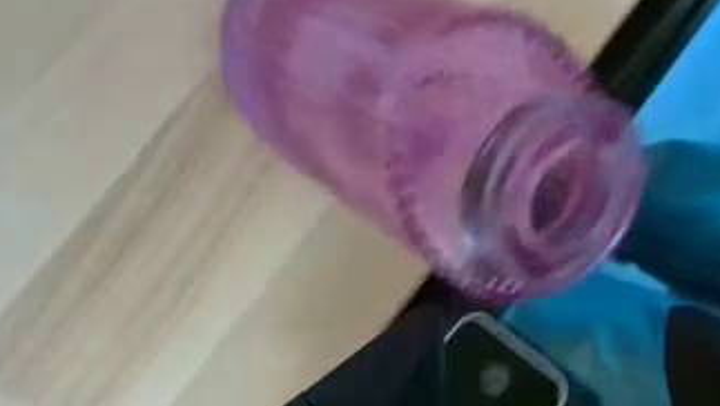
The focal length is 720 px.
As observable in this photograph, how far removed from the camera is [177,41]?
150 mm

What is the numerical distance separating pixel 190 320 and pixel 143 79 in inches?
2.25

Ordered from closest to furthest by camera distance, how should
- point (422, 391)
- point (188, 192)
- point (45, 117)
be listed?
point (422, 391)
point (45, 117)
point (188, 192)

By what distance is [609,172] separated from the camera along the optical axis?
0.112 metres

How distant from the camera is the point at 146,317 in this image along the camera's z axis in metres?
0.169

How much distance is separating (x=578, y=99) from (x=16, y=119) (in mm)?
99

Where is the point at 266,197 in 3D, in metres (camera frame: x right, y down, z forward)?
(-0.021, -0.001, 0.174)

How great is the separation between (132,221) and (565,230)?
0.300 feet

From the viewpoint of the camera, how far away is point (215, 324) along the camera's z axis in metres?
0.179

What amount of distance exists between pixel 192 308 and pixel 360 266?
0.045 metres

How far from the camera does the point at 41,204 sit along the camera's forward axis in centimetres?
14.8

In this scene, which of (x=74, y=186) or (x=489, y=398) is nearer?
(x=74, y=186)

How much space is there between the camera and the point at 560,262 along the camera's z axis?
112 mm

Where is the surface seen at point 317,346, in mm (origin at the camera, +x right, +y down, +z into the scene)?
(-11, 39, 200)

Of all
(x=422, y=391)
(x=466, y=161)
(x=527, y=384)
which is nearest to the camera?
(x=422, y=391)

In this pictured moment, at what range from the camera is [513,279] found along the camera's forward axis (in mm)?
112

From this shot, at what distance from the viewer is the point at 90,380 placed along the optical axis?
0.549 ft

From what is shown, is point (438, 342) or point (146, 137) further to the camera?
point (146, 137)

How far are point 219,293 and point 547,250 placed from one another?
9.1cm

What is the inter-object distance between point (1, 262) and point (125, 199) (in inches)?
0.96

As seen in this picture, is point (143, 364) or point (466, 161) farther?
point (143, 364)

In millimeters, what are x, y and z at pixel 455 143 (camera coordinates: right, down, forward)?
(15, -9, 108)

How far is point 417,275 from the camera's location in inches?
8.26
